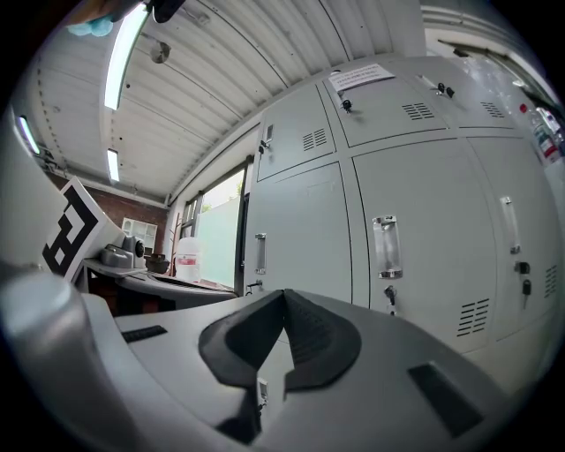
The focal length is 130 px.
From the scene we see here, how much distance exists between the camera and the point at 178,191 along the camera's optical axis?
111.64 inches

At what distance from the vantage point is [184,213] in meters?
3.15

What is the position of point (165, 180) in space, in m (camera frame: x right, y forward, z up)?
(-2.959, 2.591, 1.134)

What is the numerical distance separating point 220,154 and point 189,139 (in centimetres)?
61.2

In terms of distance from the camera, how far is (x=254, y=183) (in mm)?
432

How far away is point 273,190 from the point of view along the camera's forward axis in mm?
373

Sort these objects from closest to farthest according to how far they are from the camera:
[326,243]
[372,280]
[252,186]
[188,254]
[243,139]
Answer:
[372,280], [326,243], [252,186], [188,254], [243,139]

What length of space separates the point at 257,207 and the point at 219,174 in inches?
88.77

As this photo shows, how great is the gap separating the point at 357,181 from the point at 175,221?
4031 millimetres

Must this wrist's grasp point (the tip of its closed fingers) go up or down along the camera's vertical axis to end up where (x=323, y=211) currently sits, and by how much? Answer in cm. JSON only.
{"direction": "up", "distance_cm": 8.3}

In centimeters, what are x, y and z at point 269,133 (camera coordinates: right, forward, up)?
(-5.3, 45.3, 35.6)

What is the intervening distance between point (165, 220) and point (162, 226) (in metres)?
0.21

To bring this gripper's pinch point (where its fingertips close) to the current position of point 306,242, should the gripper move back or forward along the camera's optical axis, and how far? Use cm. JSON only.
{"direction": "forward", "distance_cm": 17.4}

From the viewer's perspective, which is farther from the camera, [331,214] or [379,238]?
[331,214]

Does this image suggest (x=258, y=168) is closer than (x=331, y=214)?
No

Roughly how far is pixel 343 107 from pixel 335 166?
0.19m

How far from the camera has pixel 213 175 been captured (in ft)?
7.18

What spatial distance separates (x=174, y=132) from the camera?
143.5cm

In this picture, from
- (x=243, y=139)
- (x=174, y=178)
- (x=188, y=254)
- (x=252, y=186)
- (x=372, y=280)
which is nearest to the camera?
(x=372, y=280)

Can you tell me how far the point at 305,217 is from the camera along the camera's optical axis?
0.966 ft

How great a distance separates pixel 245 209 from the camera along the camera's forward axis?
5.116 feet

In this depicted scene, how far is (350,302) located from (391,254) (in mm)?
111

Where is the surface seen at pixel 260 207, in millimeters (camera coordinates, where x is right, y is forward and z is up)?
(-66, 386, 52)

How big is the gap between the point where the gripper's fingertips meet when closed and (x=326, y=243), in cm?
17.7

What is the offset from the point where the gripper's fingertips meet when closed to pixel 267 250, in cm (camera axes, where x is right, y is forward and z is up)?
(-3.5, 23.2, -1.1)

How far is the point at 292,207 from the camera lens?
0.32m
